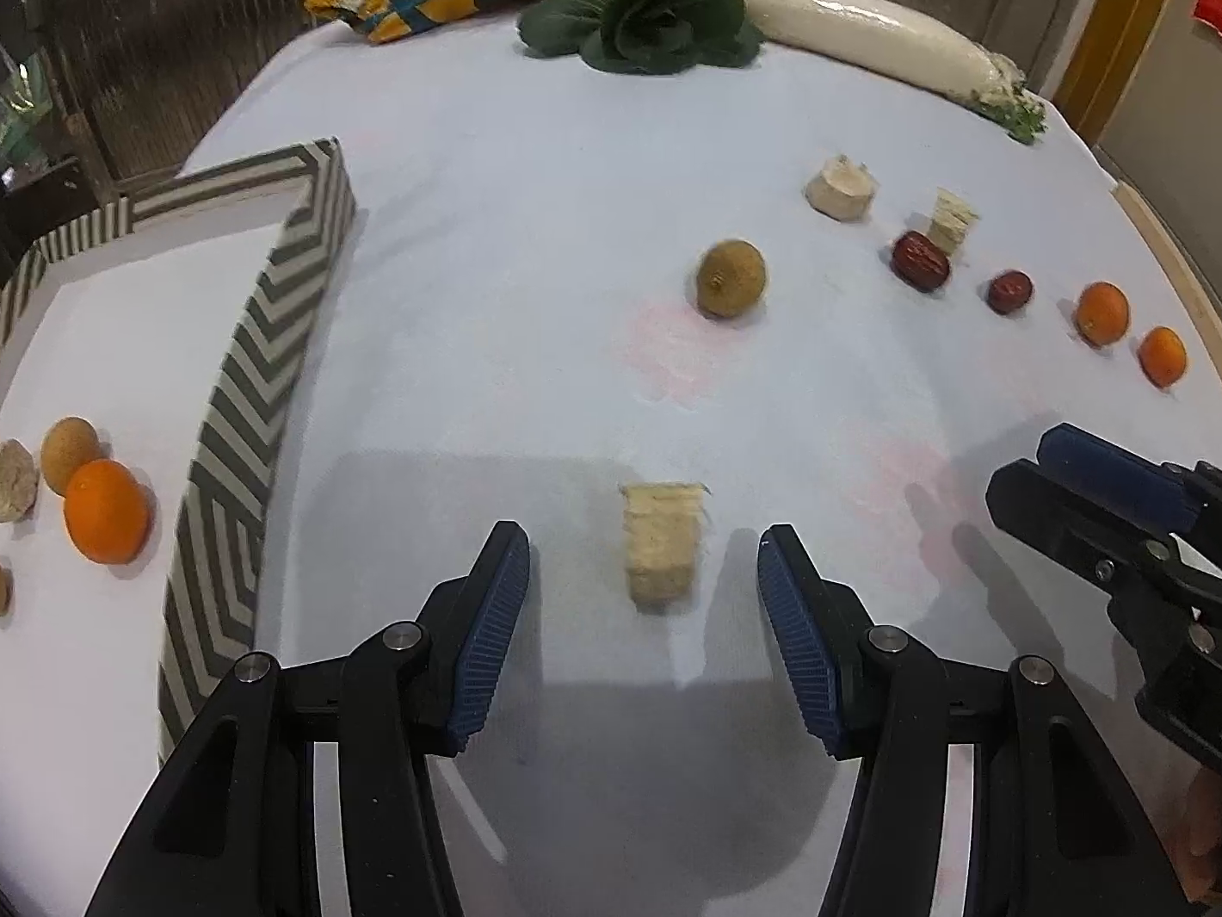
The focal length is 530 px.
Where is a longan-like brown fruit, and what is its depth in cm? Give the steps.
Location: (731, 278)
Endpoints: (729, 239), (732, 320)
Size in the image = sqrt((732 - 729)**2 + (320 - 239)**2) = 81 px
Actual size ~ 2.6 cm
Distance = focal length * actual size / size in the image = 530 * 2.6 / 81 = 17.0 cm
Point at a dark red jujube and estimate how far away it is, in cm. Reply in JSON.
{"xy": [920, 262], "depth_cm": 18.9}
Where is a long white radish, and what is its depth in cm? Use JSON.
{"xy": [871, 43], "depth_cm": 32.9}
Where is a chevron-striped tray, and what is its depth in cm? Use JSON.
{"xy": [244, 399], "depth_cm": 11.0}
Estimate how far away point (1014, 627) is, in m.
0.124
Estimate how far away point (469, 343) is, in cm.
16.0
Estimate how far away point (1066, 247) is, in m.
0.249
